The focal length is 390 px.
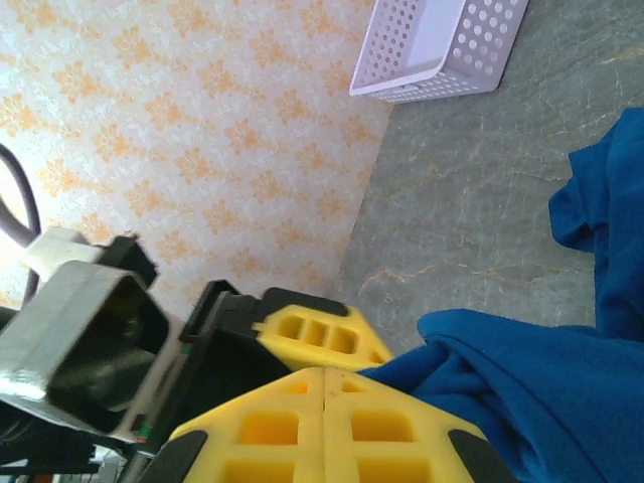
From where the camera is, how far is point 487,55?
16.23 inches

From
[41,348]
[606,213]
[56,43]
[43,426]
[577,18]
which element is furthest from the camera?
[56,43]

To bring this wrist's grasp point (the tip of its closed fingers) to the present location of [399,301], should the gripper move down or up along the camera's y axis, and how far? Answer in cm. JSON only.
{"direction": "down", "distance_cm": 4.8}

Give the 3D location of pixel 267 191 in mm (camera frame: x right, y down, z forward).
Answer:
(-103, -81, 685)

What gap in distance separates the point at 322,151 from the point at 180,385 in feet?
1.91

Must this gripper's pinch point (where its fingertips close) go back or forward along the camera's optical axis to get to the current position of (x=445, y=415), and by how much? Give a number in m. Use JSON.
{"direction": "back", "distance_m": 0.025}

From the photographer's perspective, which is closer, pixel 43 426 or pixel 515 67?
pixel 43 426

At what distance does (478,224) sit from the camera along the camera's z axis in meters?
0.41

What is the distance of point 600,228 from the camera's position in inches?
10.85

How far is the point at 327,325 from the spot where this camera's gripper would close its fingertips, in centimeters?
6.8

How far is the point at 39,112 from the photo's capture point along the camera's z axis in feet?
1.81

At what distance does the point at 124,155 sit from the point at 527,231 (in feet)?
1.85

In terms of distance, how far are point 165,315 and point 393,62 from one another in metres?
0.60

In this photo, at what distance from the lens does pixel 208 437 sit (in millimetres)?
62

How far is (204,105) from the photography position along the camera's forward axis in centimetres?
61.7

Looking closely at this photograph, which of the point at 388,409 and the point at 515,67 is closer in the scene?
the point at 388,409

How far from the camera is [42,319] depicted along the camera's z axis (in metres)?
0.11

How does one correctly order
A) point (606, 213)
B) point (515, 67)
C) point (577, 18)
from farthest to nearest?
point (515, 67) → point (577, 18) → point (606, 213)

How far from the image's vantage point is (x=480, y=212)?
1.365 feet

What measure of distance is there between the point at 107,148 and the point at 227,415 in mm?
632

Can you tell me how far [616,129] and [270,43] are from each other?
20.11 inches

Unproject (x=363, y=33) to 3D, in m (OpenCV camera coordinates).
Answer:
(0.064, -0.346, 0.662)

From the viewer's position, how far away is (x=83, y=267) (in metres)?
0.12

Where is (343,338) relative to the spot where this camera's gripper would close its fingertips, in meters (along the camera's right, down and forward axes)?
(0.007, 0.006, 0.068)

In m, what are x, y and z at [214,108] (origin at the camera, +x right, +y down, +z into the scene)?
(-0.177, -0.206, 0.622)

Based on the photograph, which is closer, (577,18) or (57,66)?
(577,18)

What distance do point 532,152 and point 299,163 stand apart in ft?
1.33
